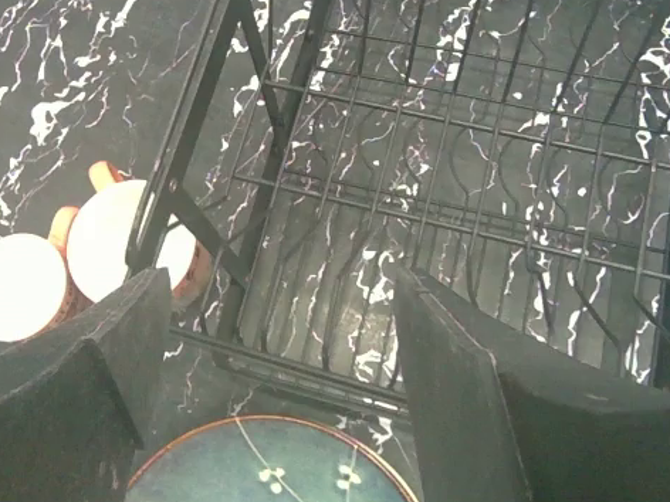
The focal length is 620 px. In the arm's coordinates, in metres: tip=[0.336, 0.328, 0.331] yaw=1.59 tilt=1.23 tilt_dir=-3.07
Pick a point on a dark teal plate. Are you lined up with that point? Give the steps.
Dark teal plate: at (260, 474)
Spot straight below the gripper: (336, 373)
Gap right in the picture ≈ -0.048 m
Gap up in the picture ≈ -0.064 m
Picture right, in the arm's axes = (cos(yaw), sin(yaw)) = (cos(1.59), sin(1.59)) = (-0.019, 1.000)
Picture up, in the arm's axes = (-sin(yaw), cos(yaw)) = (-1.000, -0.019)
Move = gap right · picture right + gap up · picture up = -0.048 · (-0.019, 1.000) + (-0.064) · (-1.000, -0.019) = (0.065, -0.047) m
New position = tip + move = (0.336, 0.328) + (0.065, -0.047) = (0.401, 0.281) m
Length of the move = √(0.065² + (-0.047)²) = 0.080 m
Lined up (within 0.02 m)? 0.080 ≥ 0.02, so no
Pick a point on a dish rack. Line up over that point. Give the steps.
Dish rack: at (524, 70)
Spot straight below the gripper: (336, 373)
Gap right in the picture ≈ 0.161 m
Gap up in the picture ≈ 0.234 m
Picture right, in the arm's axes = (cos(yaw), sin(yaw)) = (cos(1.59), sin(1.59)) = (-0.019, 1.000)
Picture up, in the arm's axes = (-sin(yaw), cos(yaw)) = (-1.000, -0.019)
Move = gap right · picture right + gap up · picture up = 0.161 · (-0.019, 1.000) + 0.234 · (-1.000, -0.019) = (-0.237, 0.157) m
New position = tip + move = (0.336, 0.328) + (-0.237, 0.157) = (0.099, 0.485) m
Length of the move = √((-0.237)² + 0.157²) = 0.284 m
Lined up already (within 0.02 m)? 0.284 ≥ 0.02, so no
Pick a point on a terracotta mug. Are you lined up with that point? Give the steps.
Terracotta mug: at (98, 237)
Spot straight below the gripper: (336, 373)
Gap right in the picture ≈ -0.140 m
Gap up in the picture ≈ 0.077 m
Picture right, in the arm's axes = (cos(yaw), sin(yaw)) = (cos(1.59), sin(1.59)) = (-0.019, 1.000)
Picture up, in the arm's axes = (-sin(yaw), cos(yaw)) = (-1.000, -0.019)
Move = gap right · picture right + gap up · picture up = -0.140 · (-0.019, 1.000) + 0.077 · (-1.000, -0.019) = (-0.074, -0.141) m
New position = tip + move = (0.336, 0.328) + (-0.074, -0.141) = (0.262, 0.187) m
Length of the move = √((-0.074)² + (-0.141)²) = 0.159 m
Lined up (within 0.02 m)? 0.159 ≥ 0.02, so no
